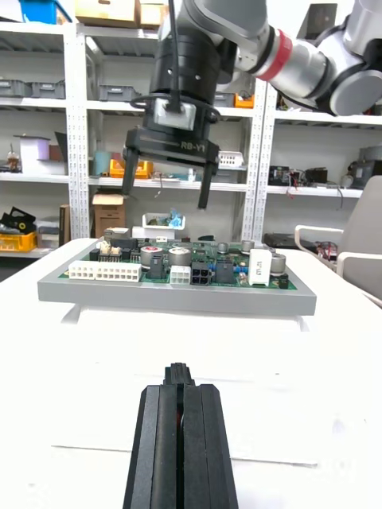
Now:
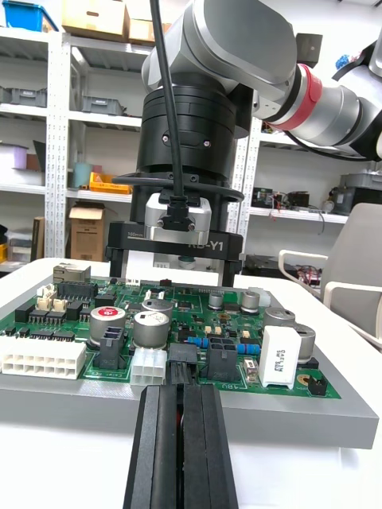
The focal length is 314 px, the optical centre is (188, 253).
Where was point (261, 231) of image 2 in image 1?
[278, 209]
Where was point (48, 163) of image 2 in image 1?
[69, 153]
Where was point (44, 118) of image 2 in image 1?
[64, 109]
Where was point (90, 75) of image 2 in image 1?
[104, 63]
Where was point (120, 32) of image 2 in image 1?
[132, 18]
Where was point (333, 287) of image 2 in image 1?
[344, 257]
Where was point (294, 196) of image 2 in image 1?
[312, 172]
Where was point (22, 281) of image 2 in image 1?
[64, 257]
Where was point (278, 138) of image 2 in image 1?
[293, 115]
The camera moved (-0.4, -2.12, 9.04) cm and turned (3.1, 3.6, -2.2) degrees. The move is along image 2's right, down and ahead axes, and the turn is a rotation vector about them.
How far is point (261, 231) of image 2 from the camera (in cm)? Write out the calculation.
Same point in image 1: (278, 209)
Lens distortion: small
Corrected for the turn = (278, 209) rotated by (-3.1, -3.6, 2.2) degrees = (258, 230)
Parallax in x = 258 - 261 = -3 px, too small to triangulate
Depth by eye: about 297.3 cm
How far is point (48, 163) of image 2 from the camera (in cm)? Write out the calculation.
Same point in image 1: (69, 153)
Lens distortion: small
Corrected for the turn = (69, 153) rotated by (-3.1, -3.6, 2.2) degrees = (52, 164)
Parallax in x = 52 - 48 = 4 px, too small to triangulate
Depth by eye: about 227.9 cm
